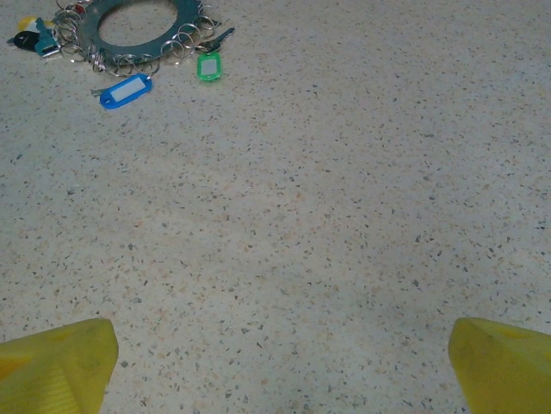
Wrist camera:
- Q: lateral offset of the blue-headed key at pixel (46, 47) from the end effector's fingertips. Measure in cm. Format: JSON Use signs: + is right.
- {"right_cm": -23.5}
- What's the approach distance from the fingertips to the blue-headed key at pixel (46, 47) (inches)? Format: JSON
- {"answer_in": 12.0}
